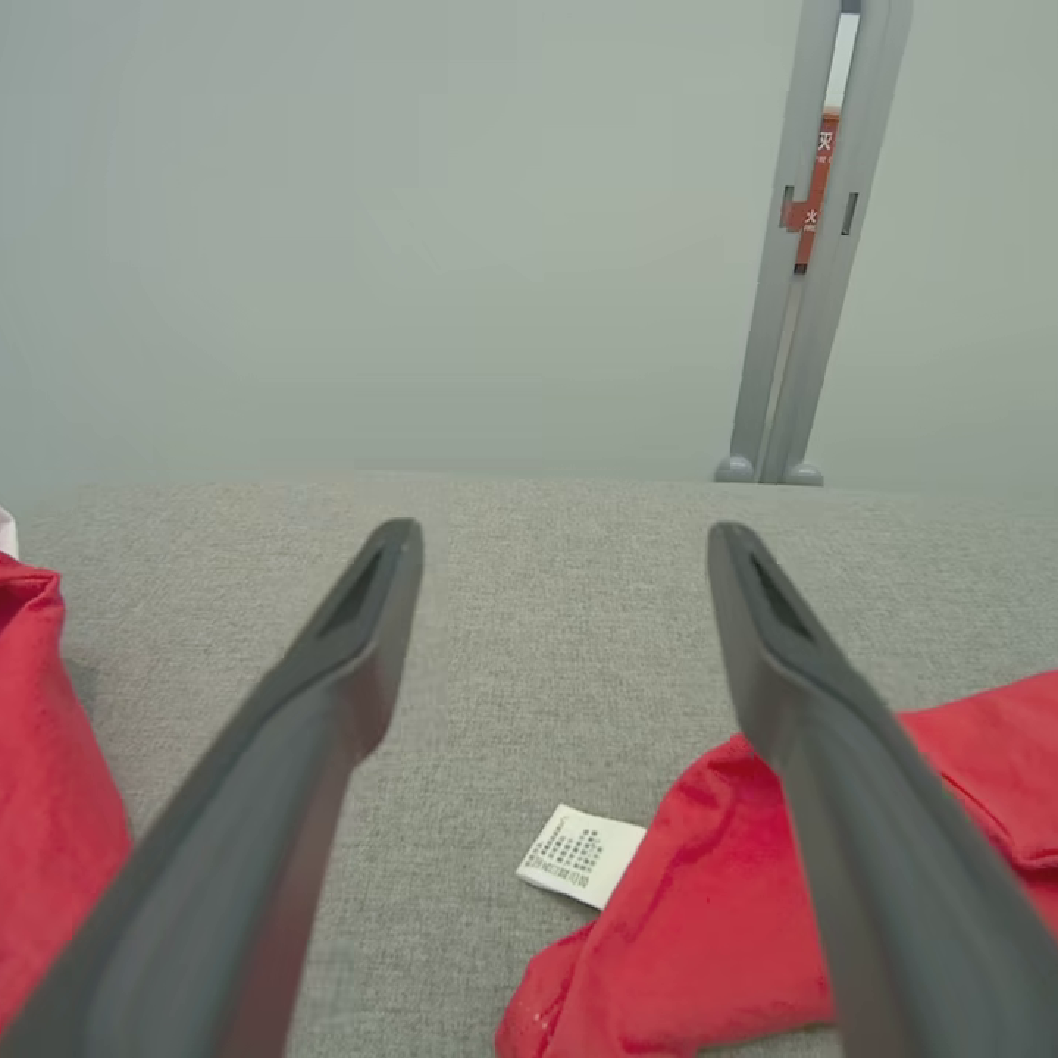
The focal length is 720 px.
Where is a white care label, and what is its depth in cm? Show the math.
Position in the image: (584, 847)
Endpoints: (565, 893), (593, 816)
Size in pixels = sqrt((593 - 565)^2 + (893 - 816)^2) = 82 px
Real size ≈ 2.3 cm
Depth = focal length * real size / size in pixels = 720 * 2.3 / 82 = 20.2 cm
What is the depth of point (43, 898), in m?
0.177
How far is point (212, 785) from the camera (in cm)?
6.4
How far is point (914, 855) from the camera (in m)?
0.060
